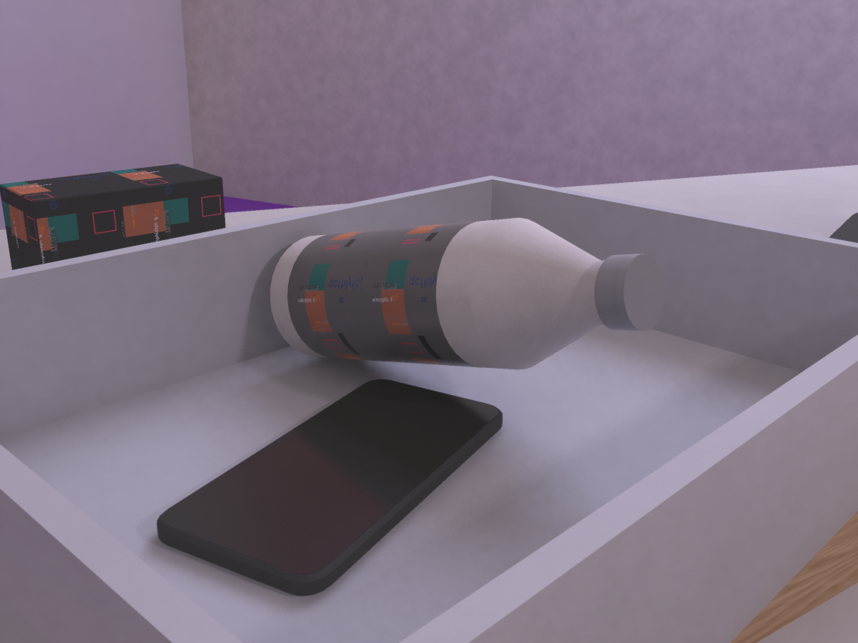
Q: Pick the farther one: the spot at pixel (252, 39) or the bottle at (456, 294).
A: the spot at pixel (252, 39)
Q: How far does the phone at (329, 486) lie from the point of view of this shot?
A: 34.6 cm
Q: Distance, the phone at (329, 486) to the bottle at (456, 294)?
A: 9.3 cm
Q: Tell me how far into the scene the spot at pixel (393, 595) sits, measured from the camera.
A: 29.7 cm
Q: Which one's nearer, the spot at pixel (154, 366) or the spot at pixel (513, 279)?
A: the spot at pixel (513, 279)
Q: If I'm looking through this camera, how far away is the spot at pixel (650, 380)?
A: 46.6 cm
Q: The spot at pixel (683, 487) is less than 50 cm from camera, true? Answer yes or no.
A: yes
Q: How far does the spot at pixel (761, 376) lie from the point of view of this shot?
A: 47.2 cm
